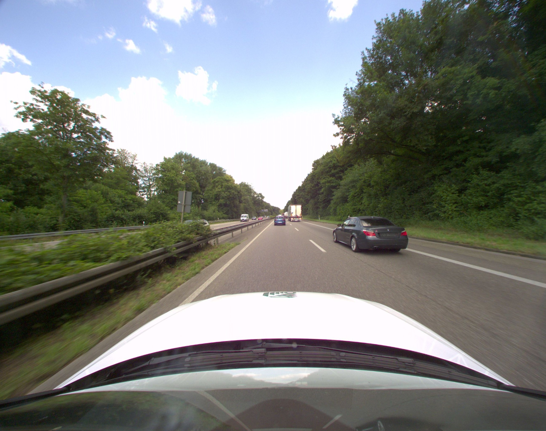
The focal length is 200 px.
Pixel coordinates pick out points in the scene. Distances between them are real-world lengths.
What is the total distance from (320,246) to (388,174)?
18.4 metres

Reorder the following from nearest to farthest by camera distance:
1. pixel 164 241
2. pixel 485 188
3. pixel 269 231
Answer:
pixel 164 241 → pixel 485 188 → pixel 269 231

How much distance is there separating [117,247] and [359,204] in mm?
29349

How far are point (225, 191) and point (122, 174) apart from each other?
1239 inches

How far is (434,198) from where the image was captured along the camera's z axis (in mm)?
14956

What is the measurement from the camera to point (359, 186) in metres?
29.6

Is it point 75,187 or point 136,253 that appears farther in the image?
point 75,187

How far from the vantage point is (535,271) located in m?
5.17

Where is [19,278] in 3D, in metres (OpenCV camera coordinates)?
(-3.10, 0.76, 2.46)

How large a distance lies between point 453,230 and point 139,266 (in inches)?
645

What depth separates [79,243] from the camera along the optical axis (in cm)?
385

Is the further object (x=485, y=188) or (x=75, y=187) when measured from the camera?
(x=75, y=187)

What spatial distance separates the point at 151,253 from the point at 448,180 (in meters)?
18.7

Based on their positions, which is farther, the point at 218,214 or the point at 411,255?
the point at 218,214

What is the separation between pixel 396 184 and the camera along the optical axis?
21496 millimetres

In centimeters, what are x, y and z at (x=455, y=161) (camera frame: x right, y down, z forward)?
(1276, -372, 1463)

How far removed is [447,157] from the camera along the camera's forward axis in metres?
16.5

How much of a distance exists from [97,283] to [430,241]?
13.1 metres

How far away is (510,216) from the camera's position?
10.5 metres

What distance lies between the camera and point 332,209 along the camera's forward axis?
4421 cm

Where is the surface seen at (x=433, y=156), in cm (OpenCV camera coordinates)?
(1258, -459, 1641)

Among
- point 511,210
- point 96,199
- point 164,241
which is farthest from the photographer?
point 96,199

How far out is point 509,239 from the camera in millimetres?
9137
